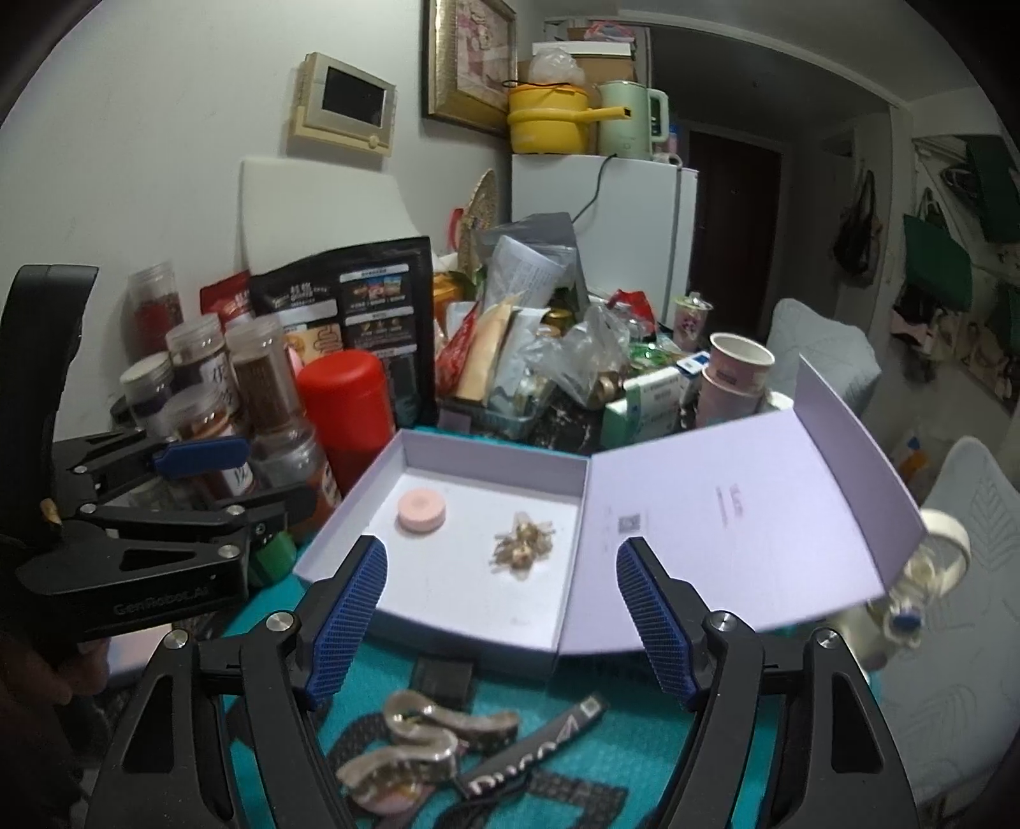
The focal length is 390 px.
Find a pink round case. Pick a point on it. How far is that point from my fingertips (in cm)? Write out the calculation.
Where the fingertips would meet: pixel (505, 543), depth ≈ 12.9 cm
Pink round case: pixel (420, 508), depth ≈ 39.6 cm
Forward = object depth - fingertip depth = 39.6 - 12.9 = 26.7 cm
Right of the fingertips ≈ -8.6 cm
Down from the fingertips ≈ 3.9 cm
Straight-line distance = sqrt(forward^2 + right^2 + down^2) = sqrt(26.7^2 + (-8.6)^2 + 3.9^2) = 28.3 cm
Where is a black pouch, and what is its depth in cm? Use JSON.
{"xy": [363, 306], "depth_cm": 44.6}
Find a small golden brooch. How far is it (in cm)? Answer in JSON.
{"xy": [521, 541], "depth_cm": 35.6}
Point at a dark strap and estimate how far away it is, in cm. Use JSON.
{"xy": [535, 752], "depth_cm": 19.7}
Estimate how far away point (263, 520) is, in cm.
13.2
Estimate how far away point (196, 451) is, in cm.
15.6
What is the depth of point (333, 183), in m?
0.489
